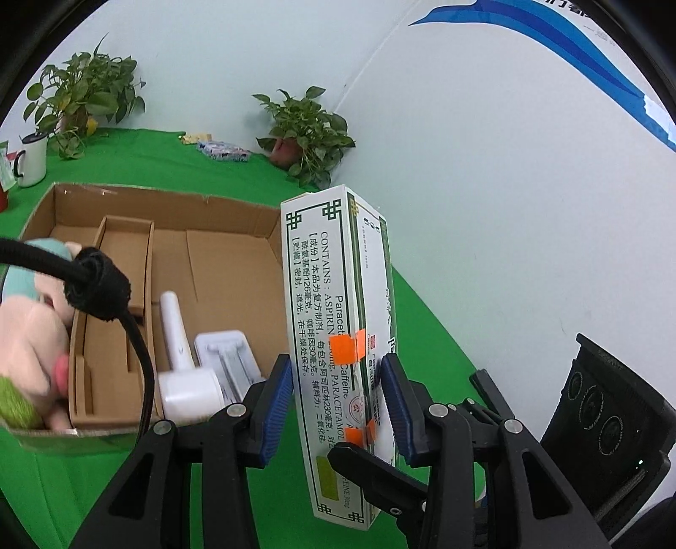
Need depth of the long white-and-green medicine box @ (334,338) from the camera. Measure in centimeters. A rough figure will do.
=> 10 cm
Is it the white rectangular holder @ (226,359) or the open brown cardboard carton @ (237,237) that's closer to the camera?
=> The white rectangular holder
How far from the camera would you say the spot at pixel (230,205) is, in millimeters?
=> 418 mm
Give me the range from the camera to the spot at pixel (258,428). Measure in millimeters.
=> 70 mm
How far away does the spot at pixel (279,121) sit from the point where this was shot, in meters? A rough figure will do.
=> 0.85 m
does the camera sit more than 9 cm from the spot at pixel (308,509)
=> Yes
